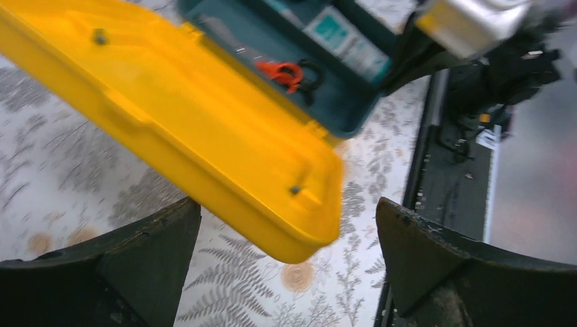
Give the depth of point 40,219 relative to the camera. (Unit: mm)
305
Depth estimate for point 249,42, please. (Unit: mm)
316
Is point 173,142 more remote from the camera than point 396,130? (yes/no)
no
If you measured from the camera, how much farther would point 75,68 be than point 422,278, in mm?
26
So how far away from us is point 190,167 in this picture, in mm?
129
